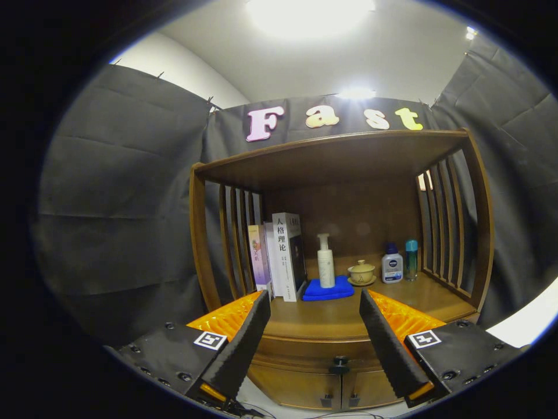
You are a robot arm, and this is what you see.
Prompt: Distance of the pump bottle @ 325,262 from the lens? Use inches. Number only.
Response: 19.1

Prompt: Is the surface at 272,308 farther from the camera than the wooden cabinet @ 336,344?
Response: Yep

Prompt: Measure the straight-line distance from the blue cloth @ 325,294 to the pump bottle @ 325,262. Use inches. Number only.
Response: 4.0

Prompt: Which object lies further away from the lens, the drawer @ 313,348 or the blue cloth @ 325,294?
Response: blue cloth

Prompt: Say which is nearer to the lens: the countertop @ 336,317 or the surface at 238,133.
Response: countertop @ 336,317

